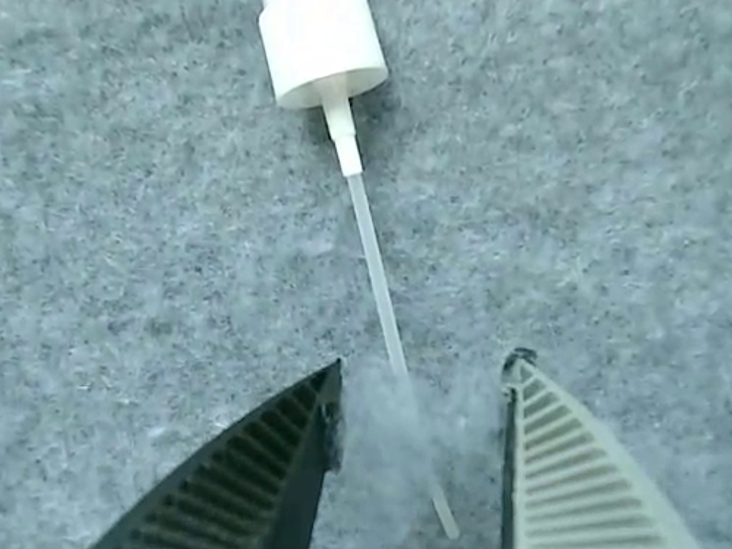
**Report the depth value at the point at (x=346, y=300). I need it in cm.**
Around 15.0cm.

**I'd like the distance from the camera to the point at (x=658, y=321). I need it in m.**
0.141m, roughly.

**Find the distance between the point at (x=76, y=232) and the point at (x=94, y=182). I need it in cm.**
Roughly 1.3cm.

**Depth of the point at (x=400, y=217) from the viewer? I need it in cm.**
That's 14.5cm.

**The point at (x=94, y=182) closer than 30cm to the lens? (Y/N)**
Y

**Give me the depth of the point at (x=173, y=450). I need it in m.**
Looks like 0.161m.

